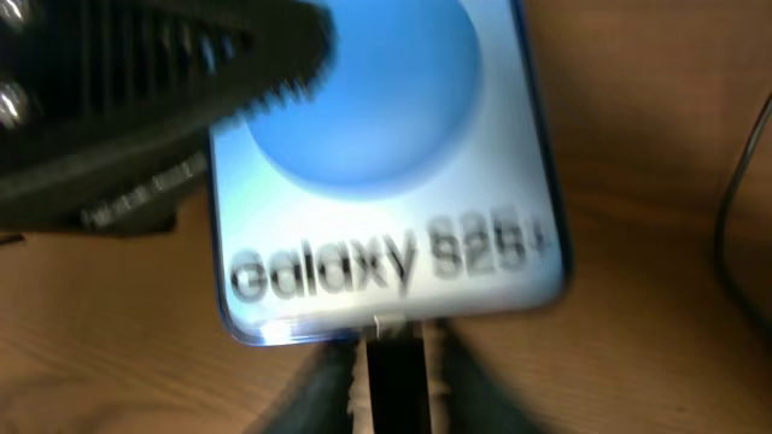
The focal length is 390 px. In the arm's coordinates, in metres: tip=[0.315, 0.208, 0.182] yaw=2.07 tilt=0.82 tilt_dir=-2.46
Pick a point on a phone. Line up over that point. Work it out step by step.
Phone: pixel (390, 217)
Where the gripper would land: (381, 358)
Offset right in the image ≈ 0.007 m
Offset up in the image ≈ 0.026 m
Image right, in the arm's axes = (cos(yaw), sin(yaw)) = (cos(2.07), sin(2.07)) = (-0.479, 0.878)
Image up, in the arm's axes = (-sin(yaw), cos(yaw)) = (-0.878, -0.479)
Move = offset right × image right + offset up × image up = 0.007 × (-0.479, 0.878) + 0.026 × (-0.878, -0.479) = (-0.026, -0.006) m
Target = tip + move = (0.315, 0.208) + (-0.026, -0.006) = (0.289, 0.202) m
Distance to move = √((-0.026)² + (-0.006)²) = 0.027 m
Already lined up (within 0.02 m)? 0.027 ≥ 0.02, so no
